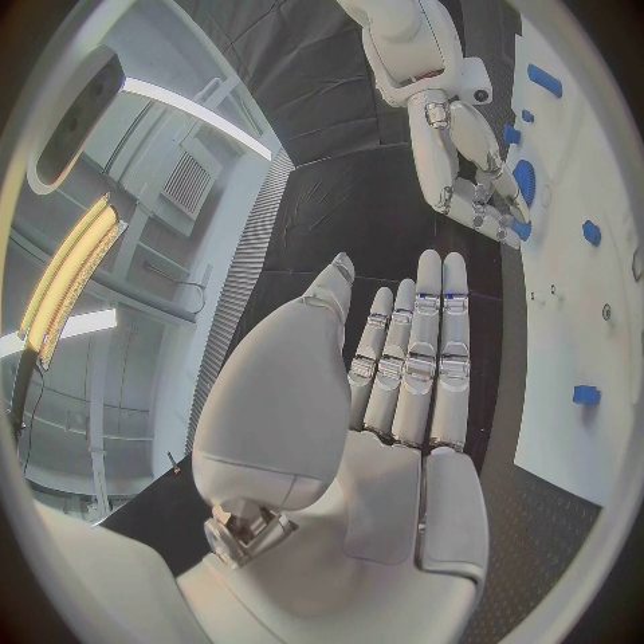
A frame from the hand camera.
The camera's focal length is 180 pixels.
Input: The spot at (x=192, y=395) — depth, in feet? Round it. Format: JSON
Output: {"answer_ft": 4}
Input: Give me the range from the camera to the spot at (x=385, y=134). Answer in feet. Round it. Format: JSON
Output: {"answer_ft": 3}
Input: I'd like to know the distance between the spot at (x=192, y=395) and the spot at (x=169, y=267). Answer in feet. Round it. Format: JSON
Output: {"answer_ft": 4}
